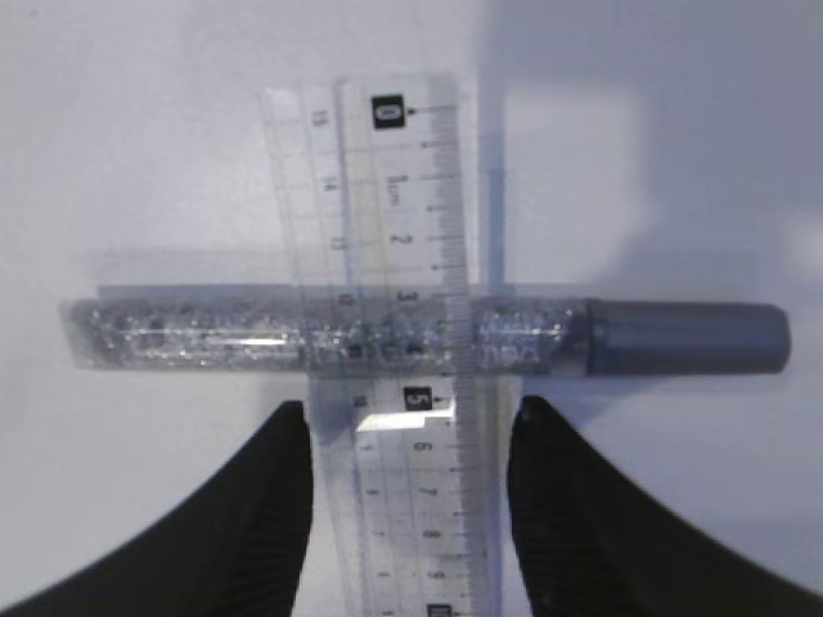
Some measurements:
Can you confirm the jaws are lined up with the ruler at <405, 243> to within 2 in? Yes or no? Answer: yes
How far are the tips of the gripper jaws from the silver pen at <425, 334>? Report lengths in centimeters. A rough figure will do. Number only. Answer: 2
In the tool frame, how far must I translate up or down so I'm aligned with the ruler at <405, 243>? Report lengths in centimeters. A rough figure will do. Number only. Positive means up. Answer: 3
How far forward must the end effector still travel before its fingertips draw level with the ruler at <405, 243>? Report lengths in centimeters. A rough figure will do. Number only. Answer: 1
